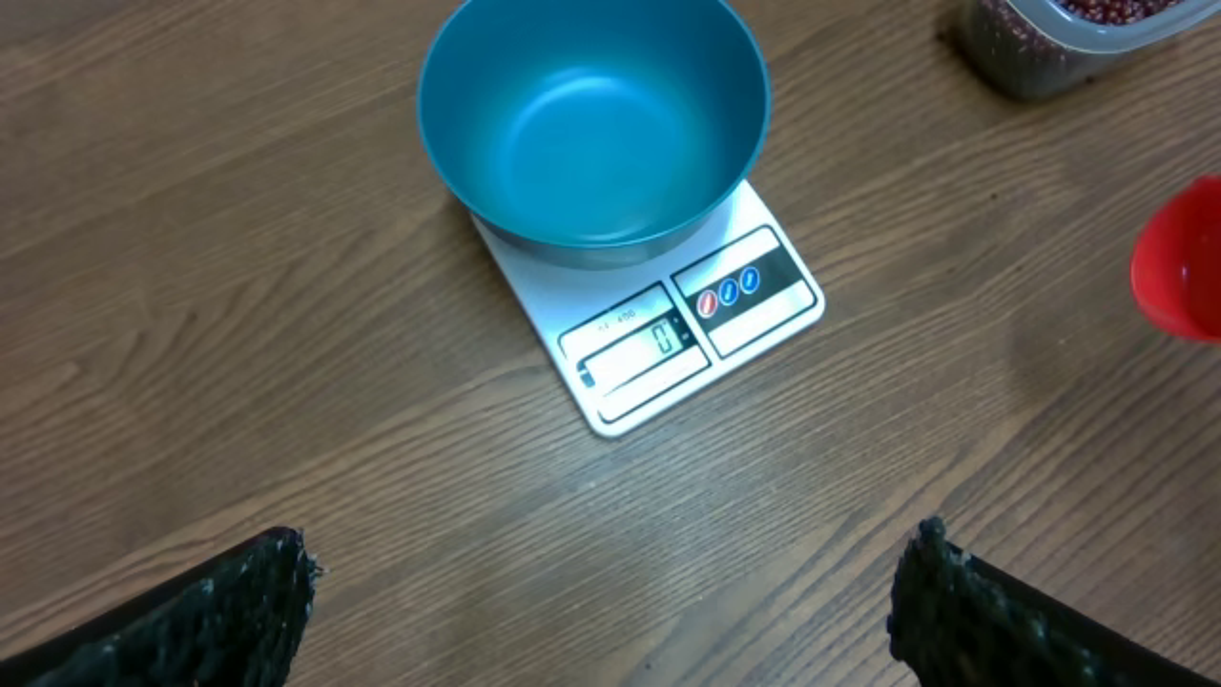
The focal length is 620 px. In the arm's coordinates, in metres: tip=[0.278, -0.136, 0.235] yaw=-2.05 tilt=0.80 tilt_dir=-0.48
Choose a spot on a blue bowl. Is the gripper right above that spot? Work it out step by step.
Blue bowl: at (594, 124)
Spot straight below the gripper: (606, 564)
Error right in the image ≈ -0.011 m
Error up in the image ≈ 0.240 m
Image right, in the arm's axes = (cos(yaw), sin(yaw)) = (cos(-2.05), sin(-2.05)) = (-0.461, -0.887)
Image up, in the arm's axes = (-sin(yaw), cos(yaw)) = (0.887, -0.461)
Move = error right * image right + error up * image up = -0.011 * (-0.461, -0.887) + 0.240 * (0.887, -0.461) = (0.218, -0.101) m
Goal = tip + move = (0.278, -0.136) + (0.218, -0.101) = (0.496, -0.237) m
Distance to move = sqrt(0.218^2 + (-0.101)^2) = 0.240 m
Lined up (within 0.02 m)? 0.240 >= 0.02, so no
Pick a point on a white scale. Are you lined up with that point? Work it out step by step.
White scale: at (689, 327)
Spot straight below the gripper: (606, 564)
Error right in the image ≈ 0.044 m
Error up in the image ≈ 0.125 m
Image right, in the arm's axes = (cos(yaw), sin(yaw)) = (cos(-2.05), sin(-2.05)) = (-0.461, -0.887)
Image up, in the arm's axes = (-sin(yaw), cos(yaw)) = (0.887, -0.461)
Move = error right * image right + error up * image up = 0.044 * (-0.461, -0.887) + 0.125 * (0.887, -0.461) = (0.091, -0.097) m
Goal = tip + move = (0.278, -0.136) + (0.091, -0.097) = (0.369, -0.233) m
Distance to move = sqrt(0.091^2 + (-0.097)^2) = 0.133 m
Lined up (within 0.02 m)? 0.133 >= 0.02, so no
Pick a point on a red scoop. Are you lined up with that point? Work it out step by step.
Red scoop: at (1179, 258)
Spot straight below the gripper: (606, 564)
Error right in the image ≈ 0.231 m
Error up in the image ≈ 0.119 m
Image right, in the arm's axes = (cos(yaw), sin(yaw)) = (cos(-2.05), sin(-2.05)) = (-0.461, -0.887)
Image up, in the arm's axes = (-sin(yaw), cos(yaw)) = (0.887, -0.461)
Move = error right * image right + error up * image up = 0.231 * (-0.461, -0.887) + 0.119 * (0.887, -0.461) = (-0.001, -0.260) m
Goal = tip + move = (0.278, -0.136) + (-0.001, -0.260) = (0.277, -0.396) m
Distance to move = sqrt((-0.001)^2 + (-0.260)^2) = 0.260 m
Lined up (within 0.02 m)? 0.260 >= 0.02, so no
